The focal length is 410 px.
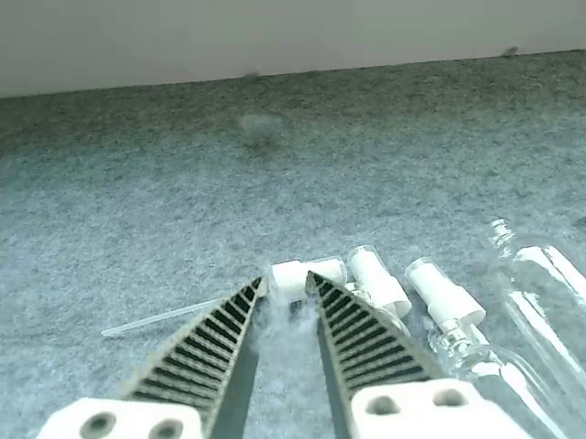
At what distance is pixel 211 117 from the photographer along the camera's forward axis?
0.390 metres

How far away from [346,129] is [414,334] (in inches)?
7.79

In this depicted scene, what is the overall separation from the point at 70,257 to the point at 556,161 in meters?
0.352

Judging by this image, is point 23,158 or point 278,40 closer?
point 23,158

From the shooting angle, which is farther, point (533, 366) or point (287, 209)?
point (287, 209)

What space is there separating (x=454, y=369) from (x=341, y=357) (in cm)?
10.7

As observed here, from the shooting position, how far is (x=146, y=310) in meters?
0.243

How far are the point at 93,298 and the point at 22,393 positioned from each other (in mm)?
60

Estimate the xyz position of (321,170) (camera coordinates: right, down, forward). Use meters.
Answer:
(0.022, -0.036, 0.321)

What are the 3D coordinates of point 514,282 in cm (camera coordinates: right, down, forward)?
(12.5, 3.7, 23.5)

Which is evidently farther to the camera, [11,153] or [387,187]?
[11,153]

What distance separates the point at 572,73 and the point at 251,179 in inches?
12.90

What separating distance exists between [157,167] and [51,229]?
0.294 ft

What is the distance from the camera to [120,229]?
294mm

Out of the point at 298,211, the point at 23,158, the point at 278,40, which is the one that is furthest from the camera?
the point at 278,40

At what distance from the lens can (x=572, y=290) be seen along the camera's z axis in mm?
226

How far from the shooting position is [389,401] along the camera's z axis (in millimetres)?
75

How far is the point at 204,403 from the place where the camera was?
80mm

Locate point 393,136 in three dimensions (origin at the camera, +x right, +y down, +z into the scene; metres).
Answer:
(0.084, -0.067, 0.345)

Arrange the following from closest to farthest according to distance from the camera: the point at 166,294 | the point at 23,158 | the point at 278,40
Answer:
the point at 166,294 < the point at 23,158 < the point at 278,40

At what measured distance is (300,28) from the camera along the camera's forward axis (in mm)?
413

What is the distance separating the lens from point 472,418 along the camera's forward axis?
6.9cm

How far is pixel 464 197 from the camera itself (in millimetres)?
287
